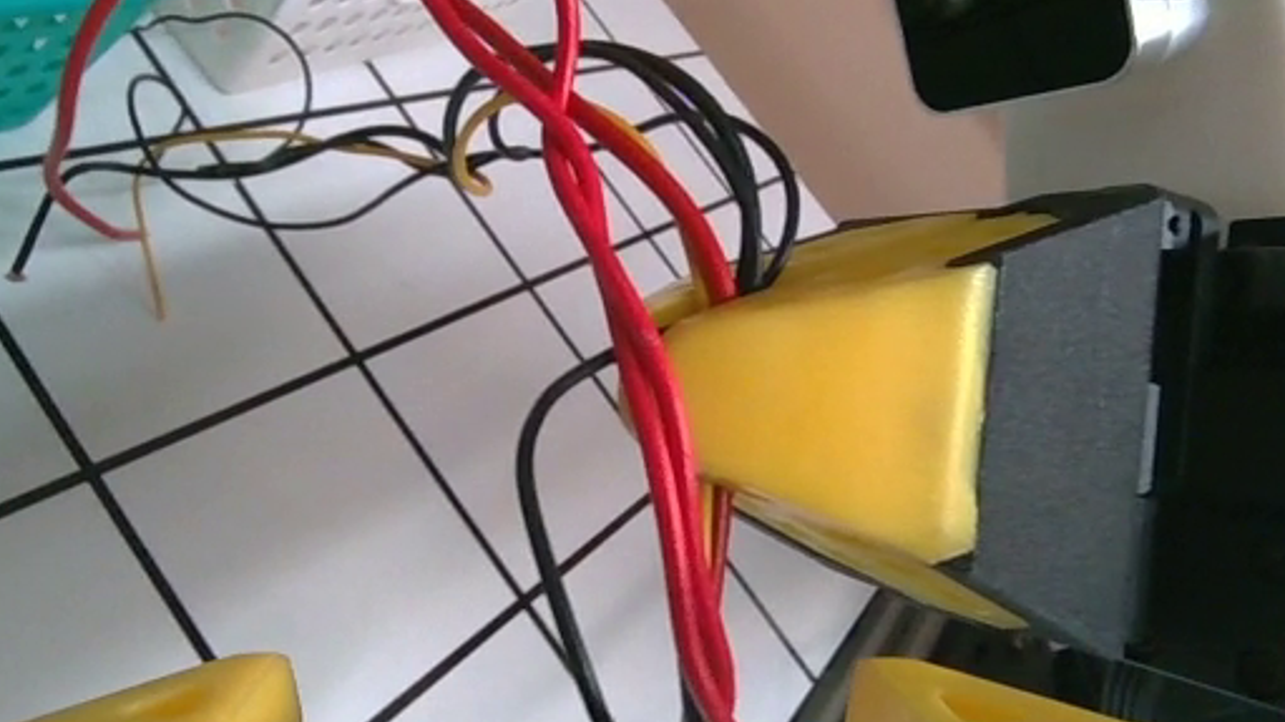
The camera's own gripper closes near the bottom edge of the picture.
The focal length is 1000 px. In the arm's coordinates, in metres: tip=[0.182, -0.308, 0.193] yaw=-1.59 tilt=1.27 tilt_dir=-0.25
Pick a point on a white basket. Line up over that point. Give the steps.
White basket: pixel (348, 11)
Going straight down, the gripper lands: below the image
Gap right in the image ≈ -0.007 m
Gap up in the image ≈ 0.300 m
Image right, in the arm's axes = (cos(yaw), sin(yaw)) = (cos(-1.59), sin(-1.59)) = (-0.019, -1.000)
Image up, in the arm's axes = (-sin(yaw), cos(yaw)) = (1.000, -0.019)
Move = gap right · image right + gap up · image up = -0.007 · (-0.019, -1.000) + 0.300 · (1.000, -0.019) = (0.300, 0.001) m
New position = tip + move = (0.182, -0.308) + (0.300, 0.001) = (0.482, -0.307) m
Length of the move = √(0.300² + 0.001²) = 0.300 m
Lined up before moving (within 0.02 m)? 0.300 ≥ 0.02, so no
